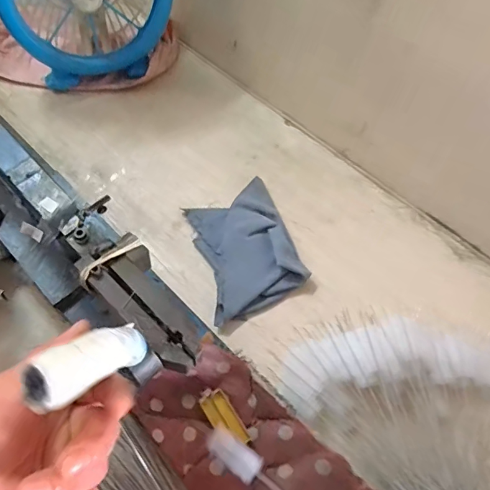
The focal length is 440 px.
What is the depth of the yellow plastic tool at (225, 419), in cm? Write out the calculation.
Opposite edges: (211, 389), (244, 443)
Actual span across the view ≈ 5.5 cm
Span in the image = √((244 − 211)² + (443 − 389)²) = 63 px
Depth = focal length × actual span ÷ span in the image = 440 × 5.5 ÷ 63 = 38.4 cm
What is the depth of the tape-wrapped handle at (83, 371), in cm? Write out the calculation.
Opposite edges: (23, 397), (137, 330)
Actual span across the view ≈ 7.4 cm
Span in the image = √((137 − 23)² + (397 − 330)²) = 132 px
Depth = focal length × actual span ÷ span in the image = 440 × 7.4 ÷ 132 = 24.7 cm
